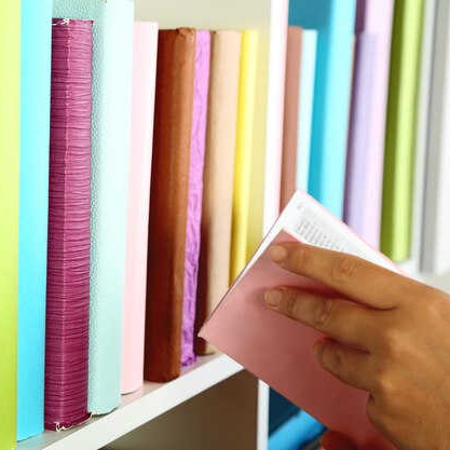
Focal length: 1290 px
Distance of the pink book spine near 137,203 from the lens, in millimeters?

Depth: 739 millimeters.

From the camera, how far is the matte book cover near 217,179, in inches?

Roughly 31.7 inches.

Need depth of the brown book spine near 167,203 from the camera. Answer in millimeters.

Close to 765 millimeters.

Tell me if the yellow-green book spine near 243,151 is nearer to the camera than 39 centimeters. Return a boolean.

False

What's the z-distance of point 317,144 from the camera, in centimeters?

Maybe 94.7 centimeters.

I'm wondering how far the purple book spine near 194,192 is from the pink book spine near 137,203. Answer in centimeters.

Around 6.1 centimeters, point to point.

